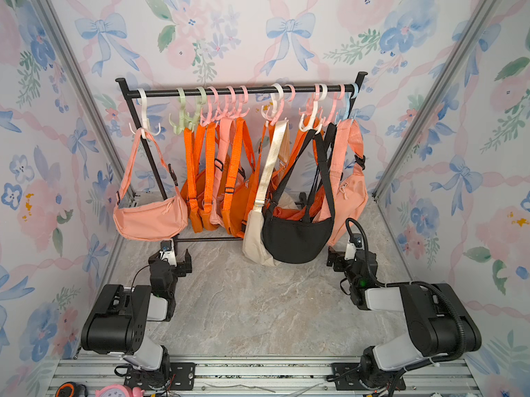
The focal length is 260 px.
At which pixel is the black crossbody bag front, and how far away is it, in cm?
(285, 240), 96.5 cm
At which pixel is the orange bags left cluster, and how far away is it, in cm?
(220, 190), 87.2 cm
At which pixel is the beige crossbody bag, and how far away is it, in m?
(253, 248), 0.918 m
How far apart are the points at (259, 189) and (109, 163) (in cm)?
67.4
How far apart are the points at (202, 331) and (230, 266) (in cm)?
25.5
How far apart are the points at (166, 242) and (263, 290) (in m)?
0.39
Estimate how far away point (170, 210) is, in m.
0.95
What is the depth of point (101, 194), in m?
1.01
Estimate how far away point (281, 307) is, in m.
0.90
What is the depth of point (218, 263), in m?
1.00
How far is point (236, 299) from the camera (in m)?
0.91
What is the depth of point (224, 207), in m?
0.86
